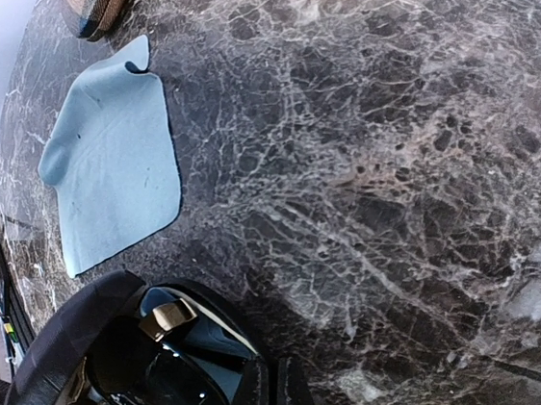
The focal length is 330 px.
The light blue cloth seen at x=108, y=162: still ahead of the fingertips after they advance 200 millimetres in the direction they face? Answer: no
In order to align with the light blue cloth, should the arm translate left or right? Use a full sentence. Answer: The side of the gripper that the light blue cloth is on is the left.
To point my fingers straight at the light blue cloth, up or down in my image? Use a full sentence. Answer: To point right at the light blue cloth, the image-frame shift for the gripper is up.
